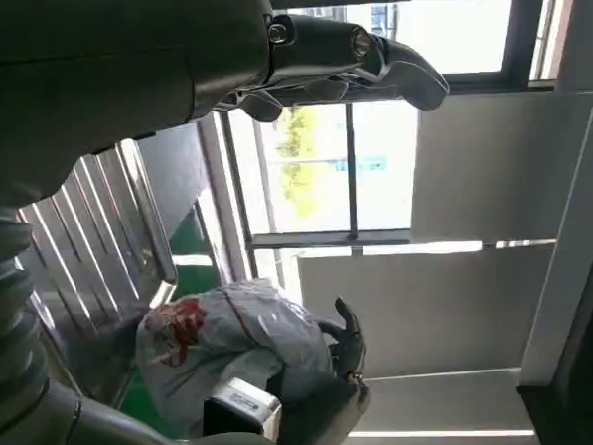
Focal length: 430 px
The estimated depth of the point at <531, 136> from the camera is 1.90 meters.
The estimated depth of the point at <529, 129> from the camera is 1.89 meters.
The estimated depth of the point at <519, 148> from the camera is 1.92 meters.
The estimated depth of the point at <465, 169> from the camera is 1.99 meters.
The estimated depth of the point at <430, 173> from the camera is 2.01 meters.
